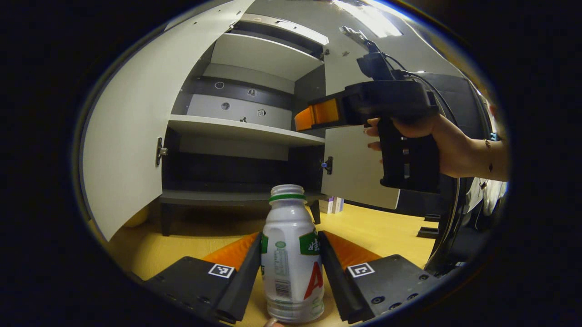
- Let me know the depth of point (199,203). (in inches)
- 10.2 inches.
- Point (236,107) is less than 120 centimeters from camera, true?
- Yes.
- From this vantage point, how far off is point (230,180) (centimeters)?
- 55.0 centimeters.
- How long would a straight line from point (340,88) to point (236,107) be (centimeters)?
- 42.4 centimeters.
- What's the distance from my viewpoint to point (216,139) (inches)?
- 20.0 inches.
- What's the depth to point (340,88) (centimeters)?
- 39.6 centimeters.
